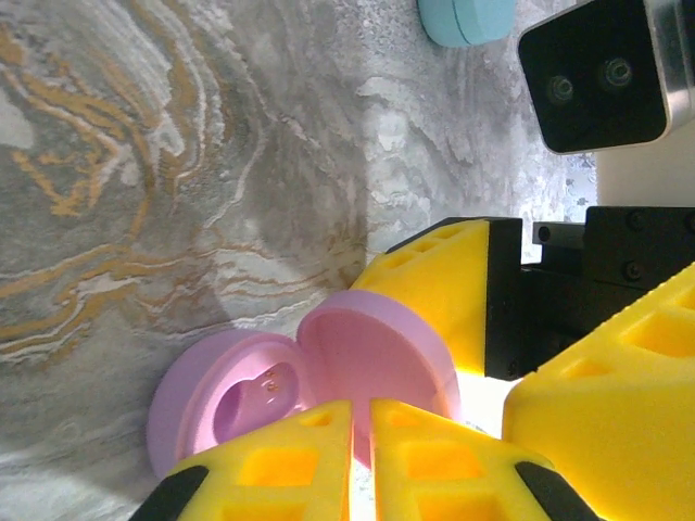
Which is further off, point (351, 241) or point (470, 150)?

point (470, 150)

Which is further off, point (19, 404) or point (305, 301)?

point (305, 301)

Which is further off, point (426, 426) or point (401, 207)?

point (401, 207)

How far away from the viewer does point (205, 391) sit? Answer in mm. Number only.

86

